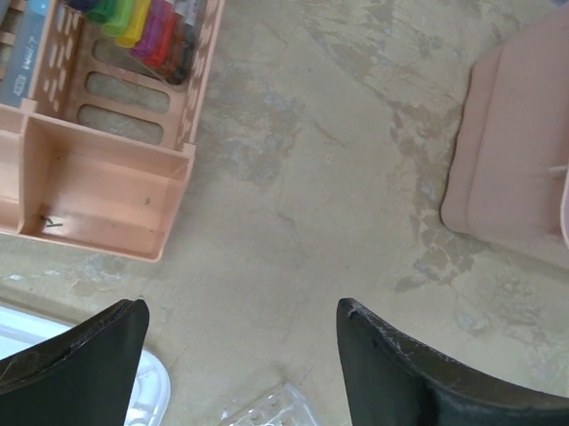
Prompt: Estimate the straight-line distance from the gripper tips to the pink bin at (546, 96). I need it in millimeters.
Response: 282 mm

